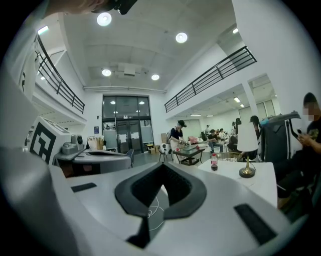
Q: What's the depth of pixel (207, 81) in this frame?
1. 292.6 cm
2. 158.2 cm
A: 1
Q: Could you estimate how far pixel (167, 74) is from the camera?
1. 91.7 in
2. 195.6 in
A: 2
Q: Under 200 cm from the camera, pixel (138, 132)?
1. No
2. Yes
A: 1
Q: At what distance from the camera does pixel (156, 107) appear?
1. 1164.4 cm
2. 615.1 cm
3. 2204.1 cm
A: 2
